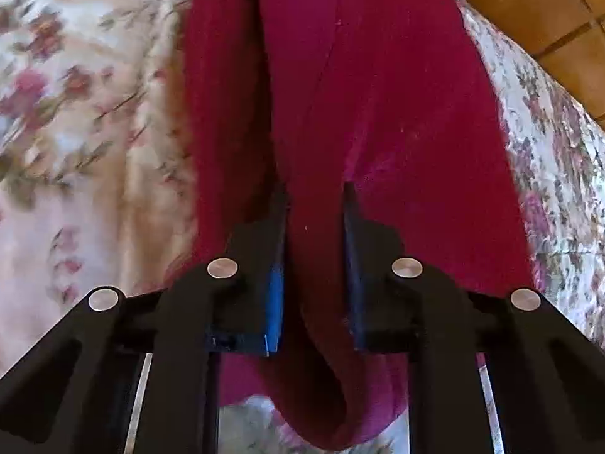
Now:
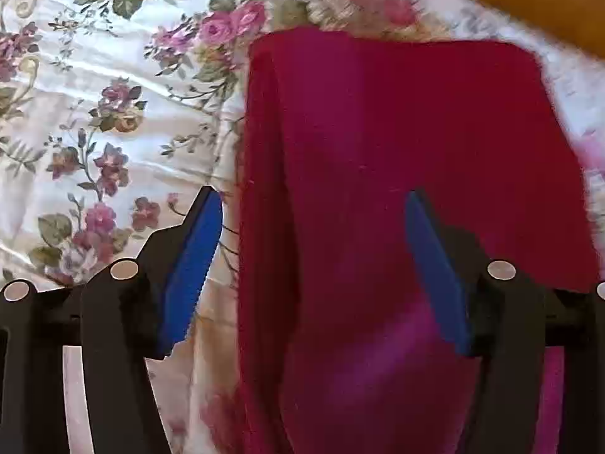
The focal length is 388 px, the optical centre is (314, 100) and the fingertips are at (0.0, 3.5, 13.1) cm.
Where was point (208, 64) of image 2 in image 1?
out of view
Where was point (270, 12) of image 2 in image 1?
out of view
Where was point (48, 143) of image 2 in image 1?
out of view
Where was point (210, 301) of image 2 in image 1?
[138, 186]
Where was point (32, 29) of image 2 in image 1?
out of view
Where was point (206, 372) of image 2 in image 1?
[135, 261]
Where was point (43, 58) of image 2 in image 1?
out of view
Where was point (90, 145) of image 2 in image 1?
[26, 7]
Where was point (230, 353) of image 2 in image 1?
[160, 243]
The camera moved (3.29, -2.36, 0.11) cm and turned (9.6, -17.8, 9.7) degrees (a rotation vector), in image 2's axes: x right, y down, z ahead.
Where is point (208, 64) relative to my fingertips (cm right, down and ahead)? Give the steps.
In image 1: out of view, so can't triangulate
Depth by eye: about 25.9 cm
Right of the camera: about -7.3 cm
Down from the camera: about -2.5 cm
Offset = (right, down, depth) - fingertips = (-7.3, -2.5, 25.9) - (0.0, 3.5, 13.1) = (-7.3, -6.0, 12.8) cm
Between the fingers? no
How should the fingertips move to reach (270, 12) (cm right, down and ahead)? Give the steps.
In image 1: out of view, so can't triangulate
Depth by eye: about 30.1 cm
Right of the camera = (x - centre x) * depth / focal length = (270 - 314) * 30.1 / 388 = -3.4 cm
Down from the camera = (y - centre y) * depth / focal length = (12 - 100) * 30.1 / 388 = -6.8 cm
Offset = (right, down, depth) - fingertips = (-3.4, -6.8, 30.1) - (0.0, 3.5, 13.1) = (-3.4, -10.3, 17.0) cm
Between the fingers? no
